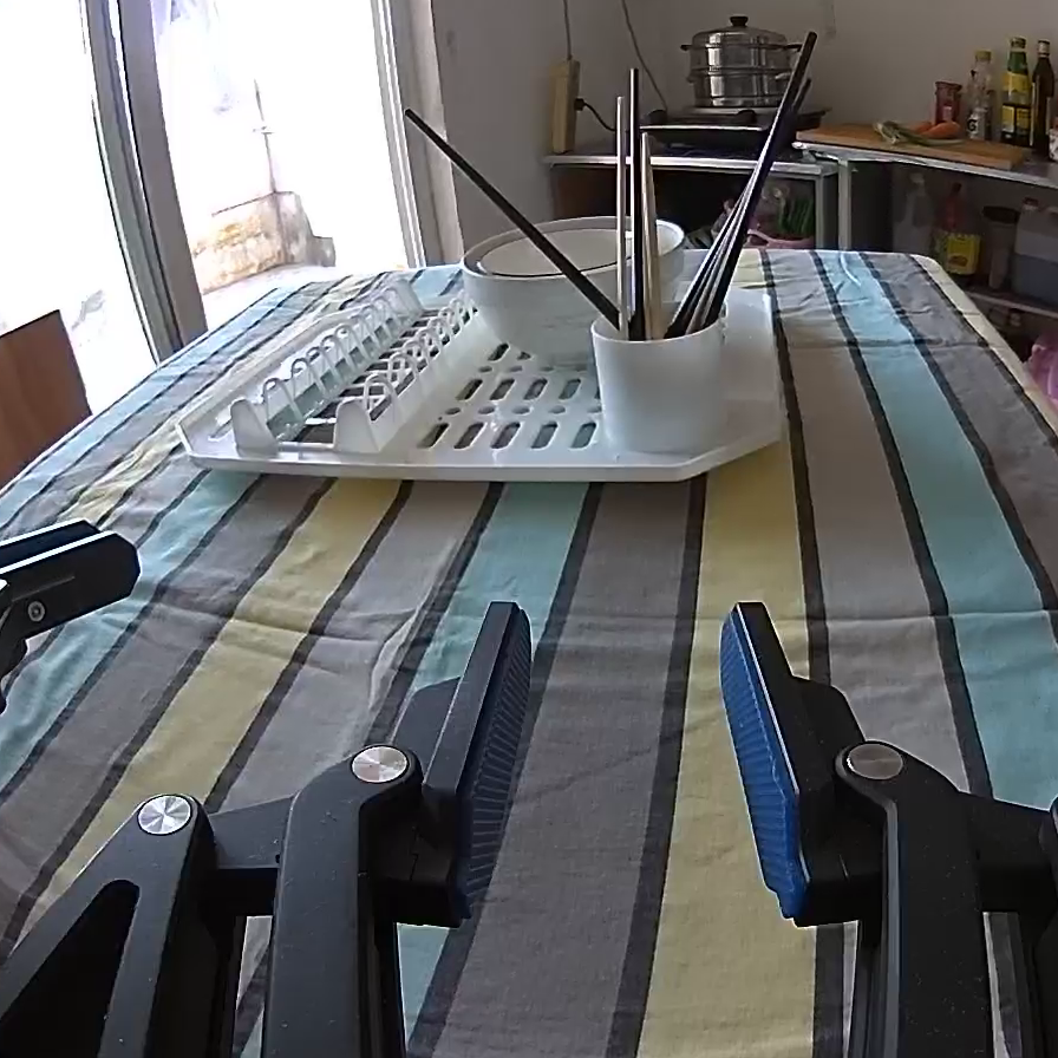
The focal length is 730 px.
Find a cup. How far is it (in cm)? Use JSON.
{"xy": [660, 389], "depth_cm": 35.7}
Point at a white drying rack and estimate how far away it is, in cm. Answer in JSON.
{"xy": [411, 415], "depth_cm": 44.4}
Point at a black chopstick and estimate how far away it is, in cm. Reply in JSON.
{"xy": [706, 292], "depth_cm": 37.7}
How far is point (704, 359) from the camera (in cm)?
35.7
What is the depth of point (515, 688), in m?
0.105
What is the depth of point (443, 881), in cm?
6.5
